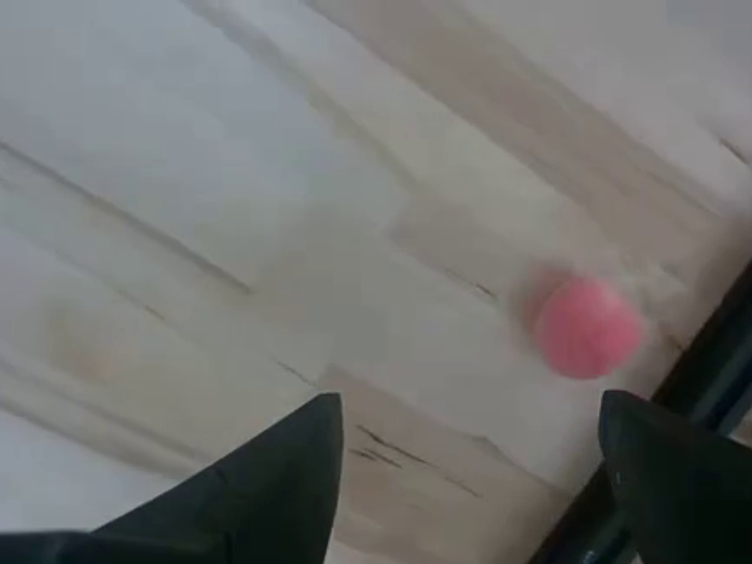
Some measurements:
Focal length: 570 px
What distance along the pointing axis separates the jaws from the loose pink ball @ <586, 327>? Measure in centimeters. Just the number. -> 8.5
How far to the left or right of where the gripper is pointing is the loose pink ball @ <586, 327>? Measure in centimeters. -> 4.7 right
